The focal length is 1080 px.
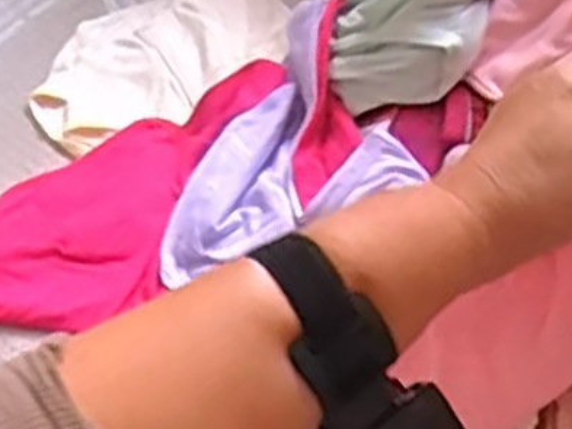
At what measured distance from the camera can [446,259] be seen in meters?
0.389

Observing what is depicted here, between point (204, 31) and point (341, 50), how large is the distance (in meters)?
0.172

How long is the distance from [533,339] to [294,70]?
0.316 m

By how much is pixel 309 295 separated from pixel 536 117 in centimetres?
11.1

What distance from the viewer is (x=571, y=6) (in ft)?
2.201

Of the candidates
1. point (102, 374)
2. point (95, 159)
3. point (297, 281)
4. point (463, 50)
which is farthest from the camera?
point (95, 159)

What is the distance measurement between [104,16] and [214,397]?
0.599m

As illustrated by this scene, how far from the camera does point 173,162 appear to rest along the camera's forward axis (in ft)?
2.386

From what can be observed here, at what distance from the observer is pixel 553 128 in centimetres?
40.0

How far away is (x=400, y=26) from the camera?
70.6cm

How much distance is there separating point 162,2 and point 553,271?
1.663ft

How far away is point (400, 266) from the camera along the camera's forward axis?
383 millimetres

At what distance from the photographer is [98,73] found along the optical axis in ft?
2.772

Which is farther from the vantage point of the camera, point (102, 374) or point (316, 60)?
point (316, 60)

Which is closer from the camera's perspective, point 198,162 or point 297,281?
point 297,281

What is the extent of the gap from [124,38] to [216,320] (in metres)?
0.535

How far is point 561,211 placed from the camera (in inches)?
15.52

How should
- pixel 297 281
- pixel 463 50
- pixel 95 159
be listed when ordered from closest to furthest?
pixel 297 281
pixel 463 50
pixel 95 159

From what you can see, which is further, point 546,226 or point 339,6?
point 339,6

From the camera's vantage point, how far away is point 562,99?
406 mm

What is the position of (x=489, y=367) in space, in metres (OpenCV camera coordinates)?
(0.097, 0.073, 0.509)

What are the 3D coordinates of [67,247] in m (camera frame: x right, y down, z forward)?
(-0.137, 0.021, 0.696)

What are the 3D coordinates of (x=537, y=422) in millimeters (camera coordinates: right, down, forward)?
(128, 106, 541)
